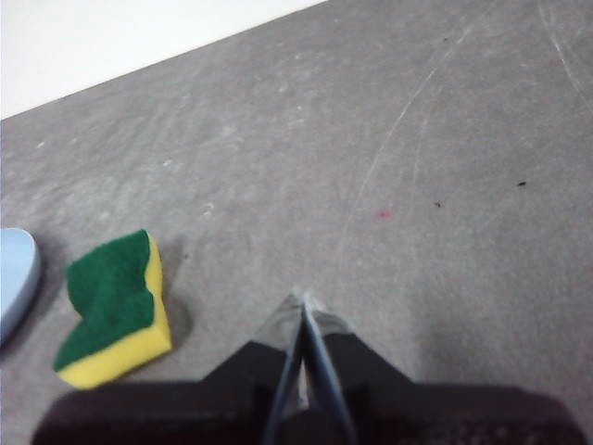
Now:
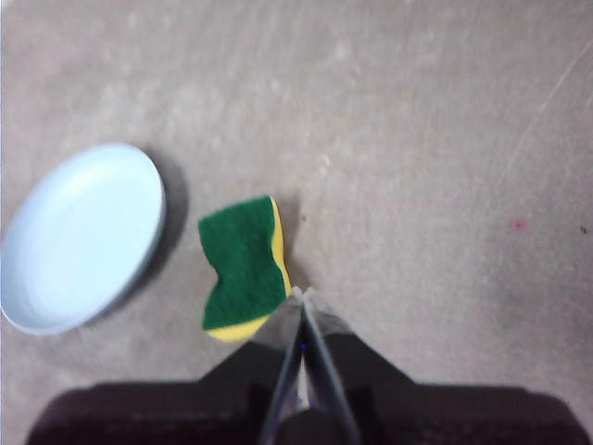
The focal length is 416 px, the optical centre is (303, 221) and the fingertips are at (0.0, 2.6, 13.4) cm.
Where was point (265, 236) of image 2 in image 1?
[138, 266]
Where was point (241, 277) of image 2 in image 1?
[105, 305]
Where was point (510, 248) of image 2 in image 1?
[378, 233]
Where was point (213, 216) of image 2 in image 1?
[82, 258]
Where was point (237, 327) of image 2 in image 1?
[93, 357]
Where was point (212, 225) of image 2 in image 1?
[80, 266]
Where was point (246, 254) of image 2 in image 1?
[113, 283]
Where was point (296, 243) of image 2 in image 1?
[176, 279]
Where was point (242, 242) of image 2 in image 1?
[110, 273]
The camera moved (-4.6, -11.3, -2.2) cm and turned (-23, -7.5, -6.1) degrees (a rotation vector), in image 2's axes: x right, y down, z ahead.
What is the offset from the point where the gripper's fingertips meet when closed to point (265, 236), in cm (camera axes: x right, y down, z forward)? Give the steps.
Match in image 1: (138, 266)
Lens distortion: small
Without the rotation = (138, 266) rotated by (23, 7.5, 6.1) degrees = (198, 82)
Disparity in y = 82 - 236 = -154 px
Pixels from centre = 82 - 221 = -139 px
Depth = (focal length * move down - pixels from centre * move ahead) / disparity = (416 * (-11.3) - (-139) * (-2.2)) / (-154) = (-4700.8 - 305.8) / (-154) = -5006.6 / (-154) = 32.5 cm
Right of the camera = (x - centre x) * depth / focal length = (265 - 303) * 32.5 / 416 = -3.0 cm
Down from the camera = (y - centre y) * depth / focal length = (236 - 221) * 32.5 / 416 = 1.2 cm
From the fingertips = (right, down, depth) - fingertips = (-3.0, 1.2, 32.5) - (0.0, 2.6, 13.4) = (-3.0, -1.4, 19.1) cm
Between the fingers? no
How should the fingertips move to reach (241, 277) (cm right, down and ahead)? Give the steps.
Match in image 1: (105, 305)
Lens distortion: small
Without the rotation = (105, 305) rotated by (23, 7.5, 6.1) degrees = (169, 118)
Disparity in y = 118 - 277 = -159 px
Pixels from centre = 118 - 221 = -103 px
Depth = (focal length * move down - pixels from centre * move ahead) / disparity = (416 * (-11.3) - (-103) * (-2.2)) / (-159) = (-4700.8 - 226.6) / (-159) = -4927.4 / (-159) = 31.0 cm
Right of the camera = (x - centre x) * depth / focal length = (241 - 303) * 31.0 / 416 = -4.6 cm
Down from the camera = (y - centre y) * depth / focal length = (277 - 221) * 31.0 / 416 = 4.2 cm
From the fingertips = (right, down, depth) - fingertips = (-4.6, 4.2, 31.0) - (0.0, 2.6, 13.4) = (-4.6, 1.6, 17.6) cm
Between the fingers? no
